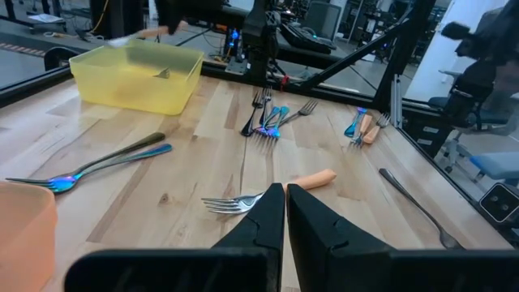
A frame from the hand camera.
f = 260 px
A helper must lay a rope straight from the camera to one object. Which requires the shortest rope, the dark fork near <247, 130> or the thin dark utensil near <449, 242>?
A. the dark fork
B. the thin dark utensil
B
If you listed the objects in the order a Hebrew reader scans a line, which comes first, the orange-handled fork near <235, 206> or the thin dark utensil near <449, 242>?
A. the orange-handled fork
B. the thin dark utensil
B
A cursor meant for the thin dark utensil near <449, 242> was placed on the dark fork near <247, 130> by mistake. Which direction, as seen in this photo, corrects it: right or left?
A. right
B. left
A
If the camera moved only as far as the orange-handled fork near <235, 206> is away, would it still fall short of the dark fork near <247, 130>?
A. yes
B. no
A
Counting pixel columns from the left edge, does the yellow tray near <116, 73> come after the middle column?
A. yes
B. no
B
